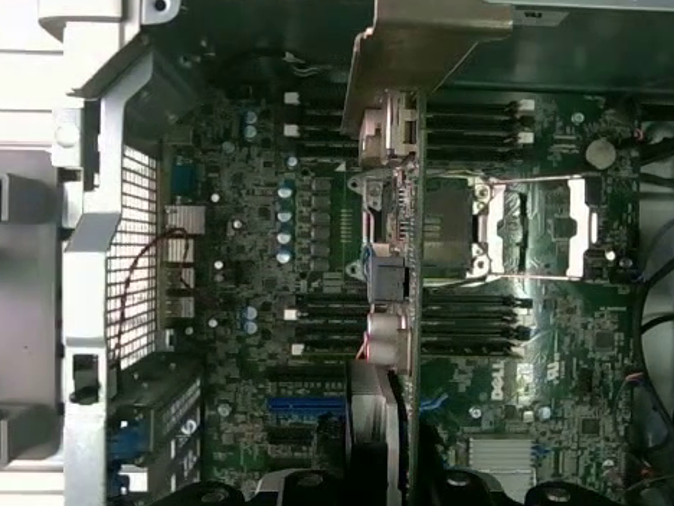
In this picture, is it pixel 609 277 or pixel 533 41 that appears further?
pixel 609 277

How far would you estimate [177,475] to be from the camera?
31.5 cm

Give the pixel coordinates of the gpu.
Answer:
(392, 276)

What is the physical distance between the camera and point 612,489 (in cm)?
37.1

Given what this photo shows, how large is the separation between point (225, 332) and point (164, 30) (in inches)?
7.65

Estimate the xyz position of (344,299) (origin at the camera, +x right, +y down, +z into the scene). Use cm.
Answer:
(0.5, 3.0, 36.7)

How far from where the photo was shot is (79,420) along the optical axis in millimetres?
219

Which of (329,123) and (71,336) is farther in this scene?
(329,123)

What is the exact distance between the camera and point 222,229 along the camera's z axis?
0.369 m

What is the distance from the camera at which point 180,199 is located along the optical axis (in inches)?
14.16

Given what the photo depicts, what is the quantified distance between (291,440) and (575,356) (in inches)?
7.69

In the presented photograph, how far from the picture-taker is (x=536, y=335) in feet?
1.213

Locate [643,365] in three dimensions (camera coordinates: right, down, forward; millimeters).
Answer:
(201, 74, 363)

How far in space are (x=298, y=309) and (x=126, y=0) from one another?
0.668ft

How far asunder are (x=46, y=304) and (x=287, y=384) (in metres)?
0.171

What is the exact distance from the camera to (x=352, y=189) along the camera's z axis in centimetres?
36.8

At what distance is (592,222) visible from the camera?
317 millimetres

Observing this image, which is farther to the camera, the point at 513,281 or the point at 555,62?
the point at 513,281
